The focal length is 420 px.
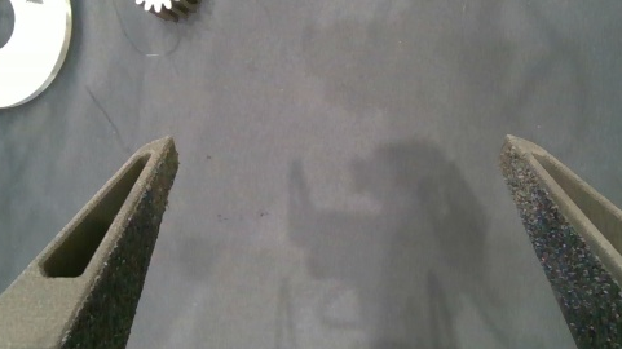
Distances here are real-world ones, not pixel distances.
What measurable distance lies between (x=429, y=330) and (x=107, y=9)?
1.076 ft

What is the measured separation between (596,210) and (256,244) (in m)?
0.235

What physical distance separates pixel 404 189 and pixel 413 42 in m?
0.097

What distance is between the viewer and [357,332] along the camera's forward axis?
29.4cm

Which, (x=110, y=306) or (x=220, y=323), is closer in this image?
(x=110, y=306)

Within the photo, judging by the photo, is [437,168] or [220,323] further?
[220,323]

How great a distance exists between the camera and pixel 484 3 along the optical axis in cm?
26.5

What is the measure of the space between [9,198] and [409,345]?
1.093 feet

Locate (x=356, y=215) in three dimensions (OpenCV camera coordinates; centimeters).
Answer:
(3.1, 2.8, 28.9)

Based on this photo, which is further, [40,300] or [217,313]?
[217,313]

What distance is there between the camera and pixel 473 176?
0.898 ft

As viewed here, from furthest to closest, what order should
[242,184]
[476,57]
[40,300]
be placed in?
[242,184] → [476,57] → [40,300]

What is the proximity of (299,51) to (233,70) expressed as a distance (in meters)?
0.049

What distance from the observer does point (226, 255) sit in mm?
307

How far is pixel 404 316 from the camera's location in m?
0.288

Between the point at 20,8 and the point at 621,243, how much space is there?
0.389 m

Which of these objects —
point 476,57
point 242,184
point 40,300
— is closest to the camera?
point 40,300

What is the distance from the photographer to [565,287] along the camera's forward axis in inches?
3.73

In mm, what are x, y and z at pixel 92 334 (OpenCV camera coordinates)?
(-39, 29, 74)

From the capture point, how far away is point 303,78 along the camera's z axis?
28.8 centimetres

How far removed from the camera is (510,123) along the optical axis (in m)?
0.268

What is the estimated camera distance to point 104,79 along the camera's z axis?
0.314 metres

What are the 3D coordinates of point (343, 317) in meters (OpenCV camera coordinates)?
(0.022, 0.100, 0.295)
